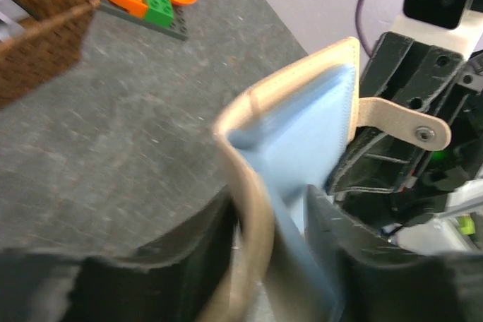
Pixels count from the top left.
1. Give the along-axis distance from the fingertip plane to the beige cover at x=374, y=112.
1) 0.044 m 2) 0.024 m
1
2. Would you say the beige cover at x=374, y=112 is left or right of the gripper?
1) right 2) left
1
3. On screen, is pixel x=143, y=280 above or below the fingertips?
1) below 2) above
1
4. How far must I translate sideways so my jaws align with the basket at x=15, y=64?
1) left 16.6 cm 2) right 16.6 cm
1
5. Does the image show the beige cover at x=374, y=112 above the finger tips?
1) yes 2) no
1
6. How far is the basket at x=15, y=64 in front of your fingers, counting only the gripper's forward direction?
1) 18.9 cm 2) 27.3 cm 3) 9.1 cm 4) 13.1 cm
3
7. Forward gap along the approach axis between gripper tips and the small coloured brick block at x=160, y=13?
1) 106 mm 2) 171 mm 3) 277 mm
3
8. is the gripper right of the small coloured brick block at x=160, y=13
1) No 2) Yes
2
